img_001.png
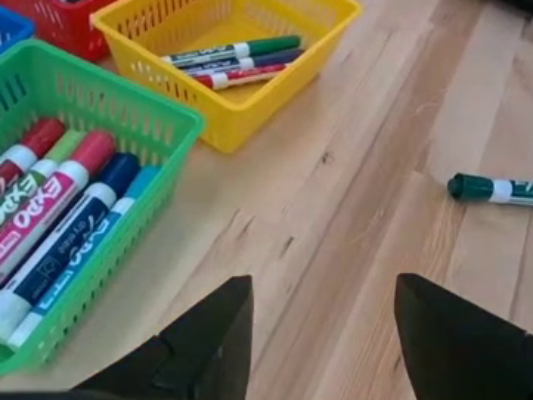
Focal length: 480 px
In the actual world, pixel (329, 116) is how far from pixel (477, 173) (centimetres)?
That's roughly 11.6 centimeters.
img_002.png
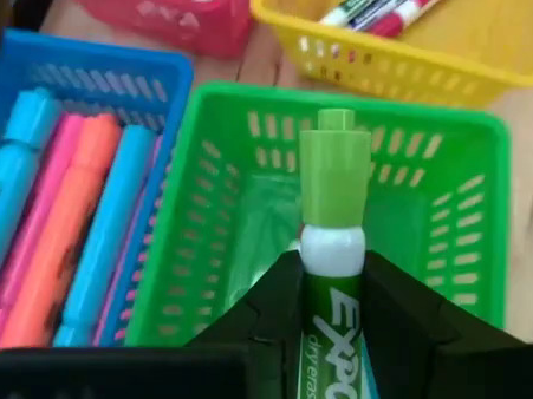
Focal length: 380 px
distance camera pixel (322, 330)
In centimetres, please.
Its depth is about 9.1 centimeters.
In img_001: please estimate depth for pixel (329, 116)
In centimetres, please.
Around 35.5 centimeters.
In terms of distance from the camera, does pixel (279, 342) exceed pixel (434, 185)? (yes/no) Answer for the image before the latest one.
no
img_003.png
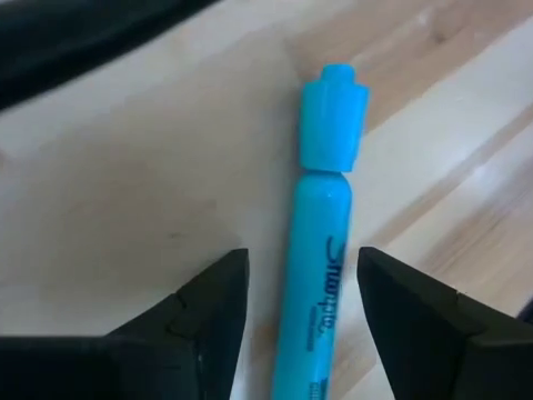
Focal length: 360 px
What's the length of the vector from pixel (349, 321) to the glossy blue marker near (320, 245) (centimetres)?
Best guess: 4.8 centimeters.
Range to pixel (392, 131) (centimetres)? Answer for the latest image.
11.8 centimeters from the camera.
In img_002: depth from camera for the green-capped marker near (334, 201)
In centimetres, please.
8.8 centimeters or so.
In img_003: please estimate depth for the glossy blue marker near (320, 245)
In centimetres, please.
About 9.3 centimeters from the camera.
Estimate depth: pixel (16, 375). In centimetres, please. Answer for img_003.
Approximately 3.6 centimeters.
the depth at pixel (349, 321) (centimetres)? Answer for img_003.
That's 12.6 centimeters.
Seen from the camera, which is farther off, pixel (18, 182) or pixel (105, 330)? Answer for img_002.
I'd go with pixel (18, 182).
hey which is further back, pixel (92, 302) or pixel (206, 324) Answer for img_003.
Pixel (92, 302) is further.
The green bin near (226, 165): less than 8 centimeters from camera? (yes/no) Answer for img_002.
no
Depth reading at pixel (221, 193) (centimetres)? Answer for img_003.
Somewhere near 9.8 centimeters.
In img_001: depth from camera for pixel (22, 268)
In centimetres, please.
I'd say 23.2 centimeters.
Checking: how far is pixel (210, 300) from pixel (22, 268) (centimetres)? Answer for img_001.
About 17.8 centimeters apart.
